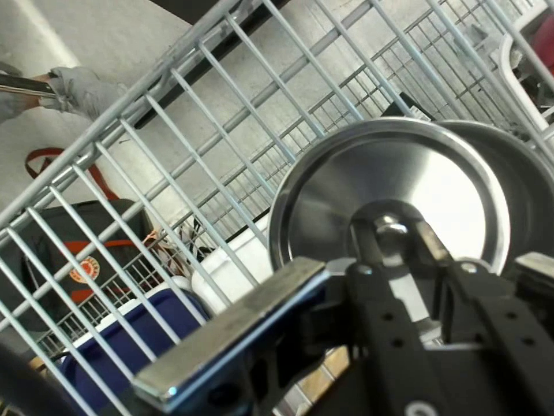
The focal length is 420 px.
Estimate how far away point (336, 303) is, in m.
0.120
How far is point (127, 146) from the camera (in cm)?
103.2
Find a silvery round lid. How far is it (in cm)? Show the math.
Location: (392, 163)
Opposite edges: (278, 192), (503, 195)
Size in pixels = √((503 − 278)² + (195 − 192)²) = 225 px
Real size ≈ 9.9 cm
Depth = focal length × real size / size in pixels = 420 × 9.9 / 225 = 18.5 cm
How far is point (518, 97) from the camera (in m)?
0.578
